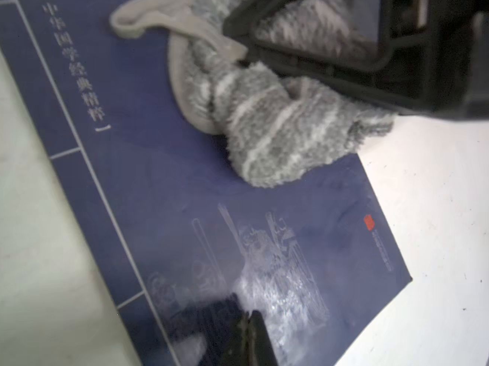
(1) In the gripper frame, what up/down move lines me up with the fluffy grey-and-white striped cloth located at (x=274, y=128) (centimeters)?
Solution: up by 6.3cm
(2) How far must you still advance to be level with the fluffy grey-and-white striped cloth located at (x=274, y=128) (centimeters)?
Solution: about 2.9cm
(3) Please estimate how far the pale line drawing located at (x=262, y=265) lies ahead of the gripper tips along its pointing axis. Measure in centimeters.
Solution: about 2.2cm
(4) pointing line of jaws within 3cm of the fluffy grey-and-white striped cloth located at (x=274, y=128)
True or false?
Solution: false
